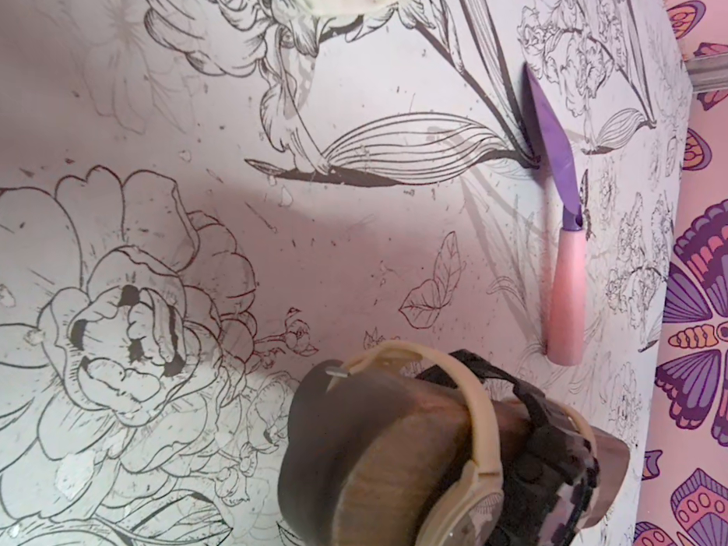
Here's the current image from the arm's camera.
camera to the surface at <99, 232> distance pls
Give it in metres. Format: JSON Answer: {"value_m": 0.155}
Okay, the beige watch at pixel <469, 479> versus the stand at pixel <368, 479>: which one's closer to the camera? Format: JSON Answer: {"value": "stand"}
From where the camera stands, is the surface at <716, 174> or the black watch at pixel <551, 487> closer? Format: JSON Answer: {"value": "black watch at pixel <551, 487>"}
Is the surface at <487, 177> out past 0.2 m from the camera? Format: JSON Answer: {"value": true}
